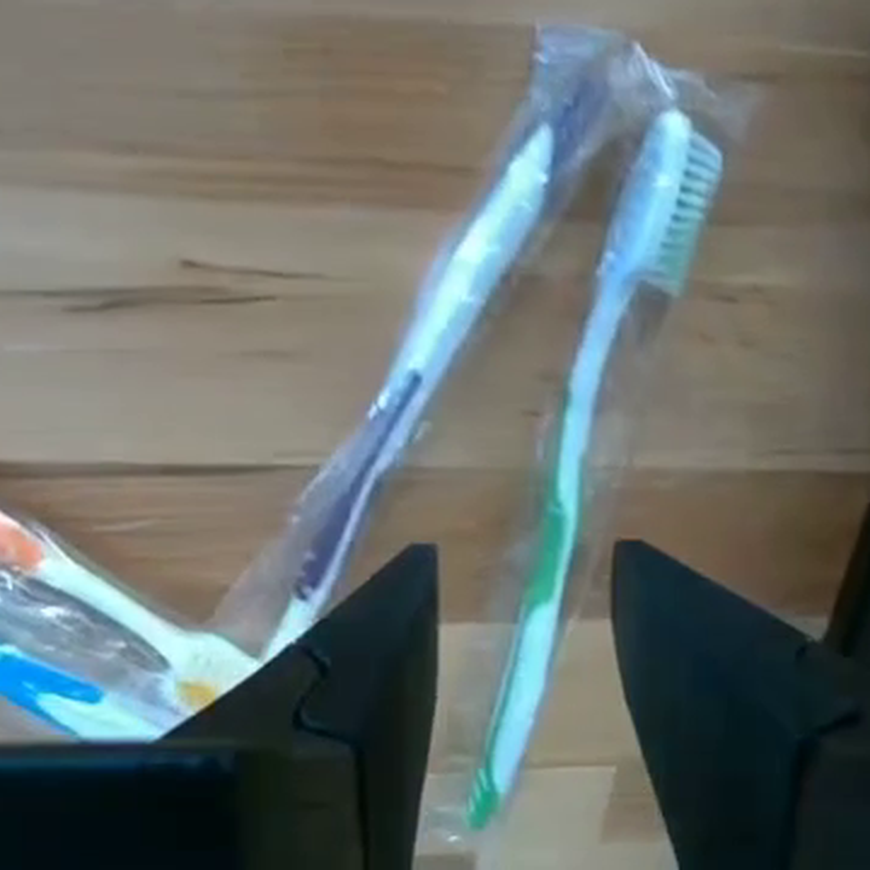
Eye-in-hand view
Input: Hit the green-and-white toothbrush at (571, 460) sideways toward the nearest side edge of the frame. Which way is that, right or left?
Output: right
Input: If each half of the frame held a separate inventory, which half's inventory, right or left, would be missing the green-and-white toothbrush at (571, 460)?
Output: left
